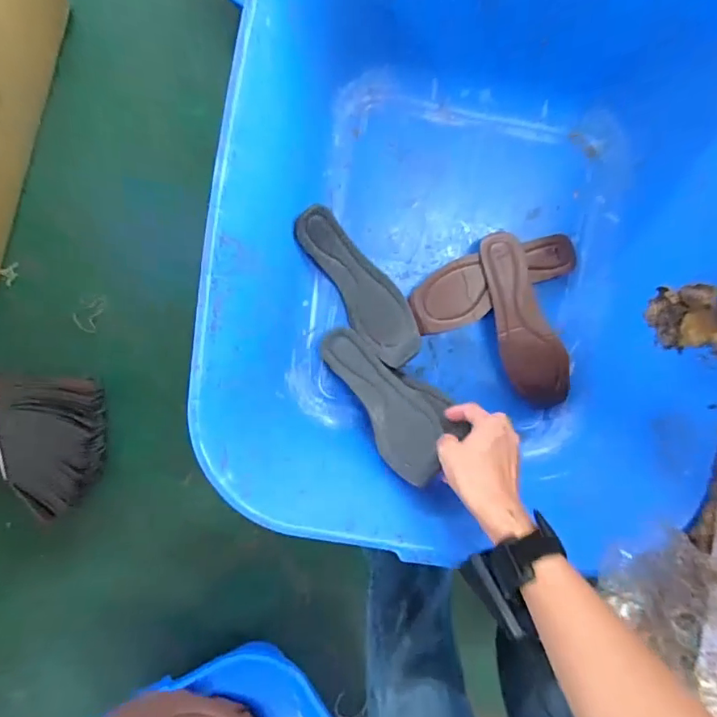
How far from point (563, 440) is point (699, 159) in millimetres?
351

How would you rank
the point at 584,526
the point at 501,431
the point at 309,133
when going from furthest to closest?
the point at 584,526
the point at 309,133
the point at 501,431

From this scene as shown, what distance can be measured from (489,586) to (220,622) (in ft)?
3.127

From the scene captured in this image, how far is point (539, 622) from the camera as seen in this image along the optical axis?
0.357 metres

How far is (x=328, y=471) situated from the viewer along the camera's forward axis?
540mm

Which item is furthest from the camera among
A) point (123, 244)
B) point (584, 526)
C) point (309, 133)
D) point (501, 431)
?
point (123, 244)

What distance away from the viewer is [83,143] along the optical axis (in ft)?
3.159

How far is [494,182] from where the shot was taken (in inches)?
24.75

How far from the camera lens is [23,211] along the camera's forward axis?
0.970 meters

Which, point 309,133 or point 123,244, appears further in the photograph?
point 123,244

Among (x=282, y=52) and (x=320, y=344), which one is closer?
(x=282, y=52)

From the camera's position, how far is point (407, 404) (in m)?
0.579

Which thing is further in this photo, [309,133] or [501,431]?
[309,133]

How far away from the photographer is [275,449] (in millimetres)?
533

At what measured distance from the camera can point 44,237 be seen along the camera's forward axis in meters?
0.995

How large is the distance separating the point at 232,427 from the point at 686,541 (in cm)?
40.7

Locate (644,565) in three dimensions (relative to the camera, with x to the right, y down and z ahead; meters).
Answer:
(0.240, 0.174, 0.426)

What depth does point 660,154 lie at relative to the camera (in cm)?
58.1

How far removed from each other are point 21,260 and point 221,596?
2.701 ft

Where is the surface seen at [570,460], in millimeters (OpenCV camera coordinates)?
(266, 128, 639)

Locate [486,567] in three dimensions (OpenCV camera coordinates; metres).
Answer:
(0.105, 0.171, 0.415)

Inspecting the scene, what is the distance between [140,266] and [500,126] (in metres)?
0.754

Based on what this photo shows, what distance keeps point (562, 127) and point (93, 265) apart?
880 millimetres
